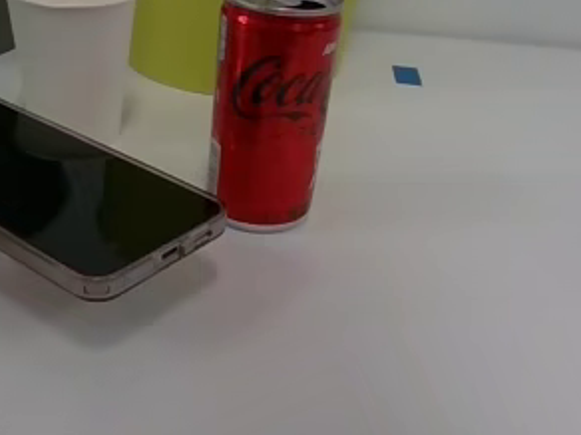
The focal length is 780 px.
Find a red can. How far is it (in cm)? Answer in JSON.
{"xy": [275, 54], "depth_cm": 32.1}
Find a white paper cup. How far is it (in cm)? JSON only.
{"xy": [74, 44], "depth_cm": 39.0}
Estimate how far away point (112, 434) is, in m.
0.27
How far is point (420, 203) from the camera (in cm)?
41.1
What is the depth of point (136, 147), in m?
0.45
